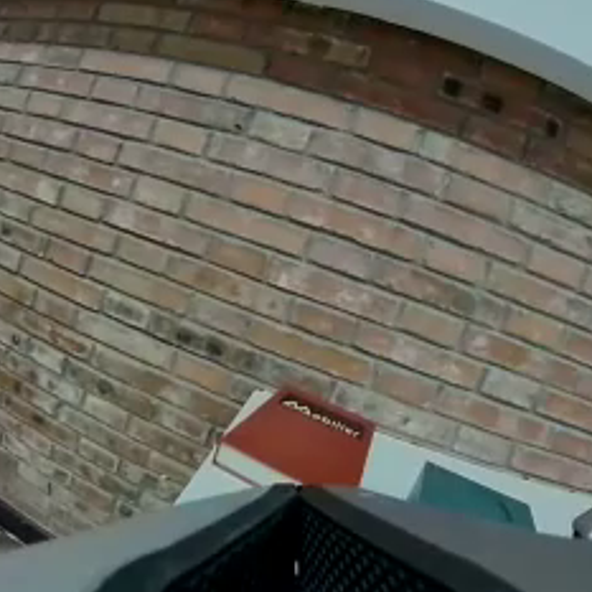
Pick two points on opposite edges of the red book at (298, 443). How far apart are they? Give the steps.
Actual size ≈ 17.3 cm
Edges: (238, 425), (364, 463)
Apparent size = sqrt((364 - 238)^2 + (463 - 425)^2) = 132 px
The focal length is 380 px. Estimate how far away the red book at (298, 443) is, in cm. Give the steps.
Depth = focal length * actual size / apparent size = 380 * 17.3 / 132 = 49.8 cm
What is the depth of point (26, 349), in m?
0.787
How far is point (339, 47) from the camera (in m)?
0.606
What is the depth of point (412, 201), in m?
0.619
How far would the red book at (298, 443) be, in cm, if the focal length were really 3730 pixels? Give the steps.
Depth = focal length * actual size / apparent size = 3730 * 17.3 / 132 = 488.9 cm
